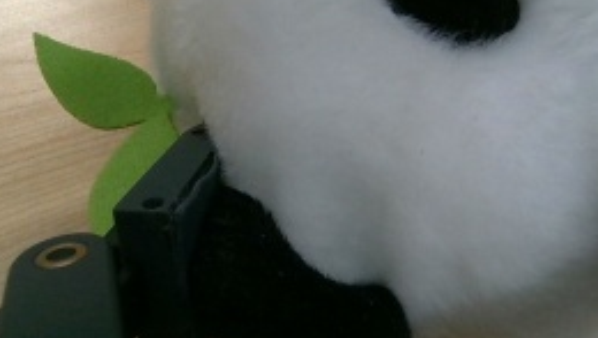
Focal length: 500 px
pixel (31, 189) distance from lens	15.2 cm.
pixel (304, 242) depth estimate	8.6 cm.
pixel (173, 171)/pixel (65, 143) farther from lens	Pixel (65, 143).
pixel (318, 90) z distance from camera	8.9 cm.
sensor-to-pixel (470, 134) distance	8.1 cm.
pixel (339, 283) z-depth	9.0 cm.
